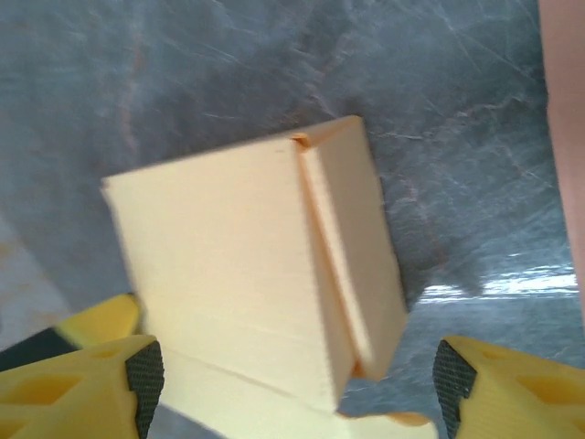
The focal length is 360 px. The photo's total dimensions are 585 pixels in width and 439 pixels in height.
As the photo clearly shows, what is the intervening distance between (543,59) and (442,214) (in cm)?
6.1

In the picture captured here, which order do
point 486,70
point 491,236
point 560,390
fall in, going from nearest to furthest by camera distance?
point 560,390
point 486,70
point 491,236

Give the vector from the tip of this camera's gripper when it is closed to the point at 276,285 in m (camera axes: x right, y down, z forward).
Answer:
(-0.008, -0.009, 0.042)

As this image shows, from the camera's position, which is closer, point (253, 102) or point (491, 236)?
point (491, 236)

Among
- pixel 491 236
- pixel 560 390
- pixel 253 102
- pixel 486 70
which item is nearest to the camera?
pixel 560 390

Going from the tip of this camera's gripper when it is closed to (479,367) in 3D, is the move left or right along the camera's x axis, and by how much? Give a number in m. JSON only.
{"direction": "right", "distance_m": 0.037}

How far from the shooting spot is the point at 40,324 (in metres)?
0.60

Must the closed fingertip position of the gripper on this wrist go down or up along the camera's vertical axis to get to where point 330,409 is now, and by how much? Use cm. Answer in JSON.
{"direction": "down", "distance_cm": 3.7}

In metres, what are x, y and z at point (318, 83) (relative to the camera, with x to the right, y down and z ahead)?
(0.009, -0.055, 0.147)

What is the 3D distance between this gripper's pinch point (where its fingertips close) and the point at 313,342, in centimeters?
3.8

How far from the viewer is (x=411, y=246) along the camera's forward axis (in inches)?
6.17

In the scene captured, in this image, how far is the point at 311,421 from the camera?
0.464ft

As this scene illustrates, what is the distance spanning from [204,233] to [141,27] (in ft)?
0.40

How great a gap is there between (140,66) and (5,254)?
0.57 meters

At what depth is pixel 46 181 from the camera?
375 millimetres

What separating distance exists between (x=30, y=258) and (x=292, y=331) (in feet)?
2.17

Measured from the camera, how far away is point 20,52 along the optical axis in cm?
27.9

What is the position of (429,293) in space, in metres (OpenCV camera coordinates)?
(0.061, 0.035, 0.162)

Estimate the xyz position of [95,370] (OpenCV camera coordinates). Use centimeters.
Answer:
(-4.0, 3.1, 7.0)

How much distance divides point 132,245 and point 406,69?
0.17 m

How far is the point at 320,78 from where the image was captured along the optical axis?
0.477 ft

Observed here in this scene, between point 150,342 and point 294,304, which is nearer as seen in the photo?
point 150,342

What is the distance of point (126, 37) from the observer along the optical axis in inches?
7.91

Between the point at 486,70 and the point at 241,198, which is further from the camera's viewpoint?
the point at 241,198

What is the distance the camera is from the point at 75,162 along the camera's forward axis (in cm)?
31.2

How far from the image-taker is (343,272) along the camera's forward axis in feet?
0.42

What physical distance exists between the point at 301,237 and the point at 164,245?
3.58 inches
